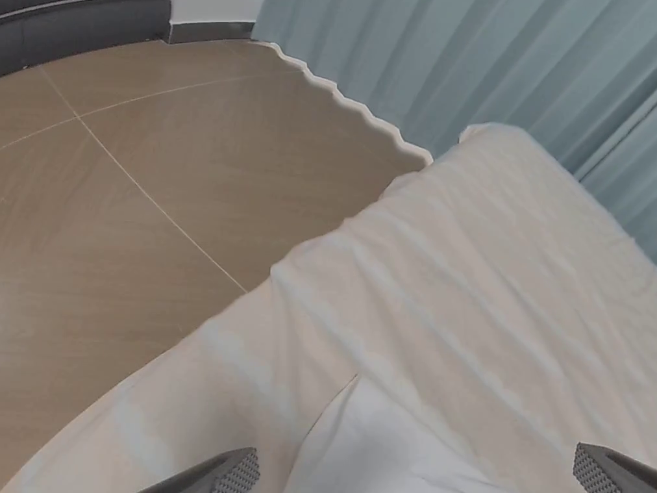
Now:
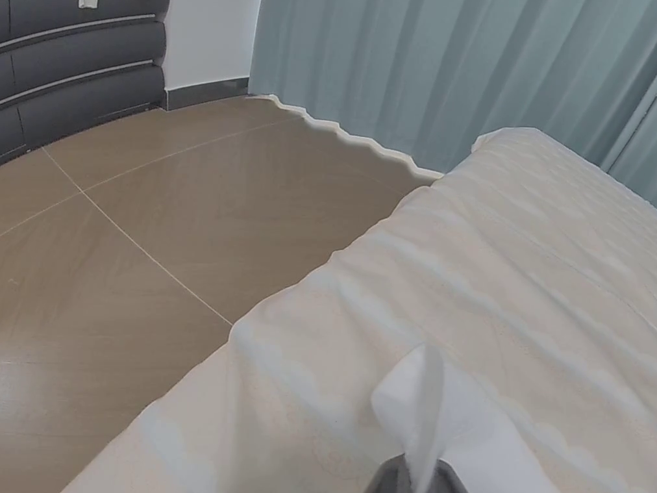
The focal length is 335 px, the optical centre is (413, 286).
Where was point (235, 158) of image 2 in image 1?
[232, 104]
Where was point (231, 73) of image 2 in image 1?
[238, 16]
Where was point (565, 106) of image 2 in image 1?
[554, 111]
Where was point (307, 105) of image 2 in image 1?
[308, 61]
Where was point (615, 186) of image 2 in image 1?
[583, 195]
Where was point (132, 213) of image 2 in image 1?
[127, 145]
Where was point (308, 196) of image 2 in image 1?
[298, 153]
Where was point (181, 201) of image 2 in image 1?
[176, 140]
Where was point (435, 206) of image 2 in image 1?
[426, 192]
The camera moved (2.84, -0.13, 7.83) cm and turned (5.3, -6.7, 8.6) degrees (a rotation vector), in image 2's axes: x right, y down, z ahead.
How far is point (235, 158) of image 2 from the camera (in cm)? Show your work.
In image 1: (232, 104)
Lens distortion: too large to triangulate
Estimated depth ≈ 103.8 cm
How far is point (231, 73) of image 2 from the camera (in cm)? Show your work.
In image 1: (238, 16)
Lens distortion: too large to triangulate
Estimated depth ≈ 130.5 cm
